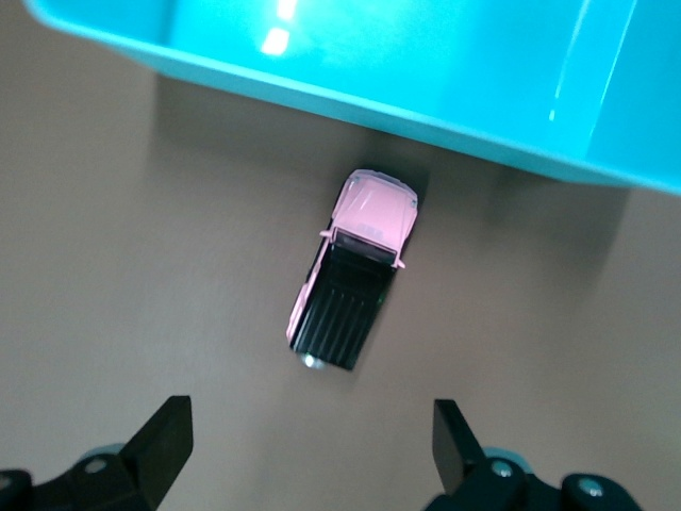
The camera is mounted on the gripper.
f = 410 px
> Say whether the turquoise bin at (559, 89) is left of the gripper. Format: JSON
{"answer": false}
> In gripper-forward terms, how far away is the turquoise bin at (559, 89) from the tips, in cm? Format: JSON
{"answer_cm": 13.7}
